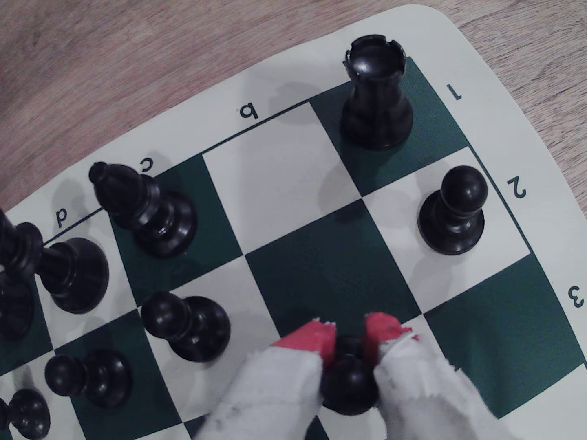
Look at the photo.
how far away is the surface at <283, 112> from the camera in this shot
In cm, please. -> approx. 15.8 centimeters
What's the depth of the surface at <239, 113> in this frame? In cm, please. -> approx. 16.0 centimeters
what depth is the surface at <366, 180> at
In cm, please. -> approx. 14.6 centimeters
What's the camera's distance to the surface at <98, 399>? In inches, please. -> approx. 5.2 inches
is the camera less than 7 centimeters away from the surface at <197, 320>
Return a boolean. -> false
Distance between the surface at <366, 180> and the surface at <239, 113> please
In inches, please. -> approx. 1.9 inches
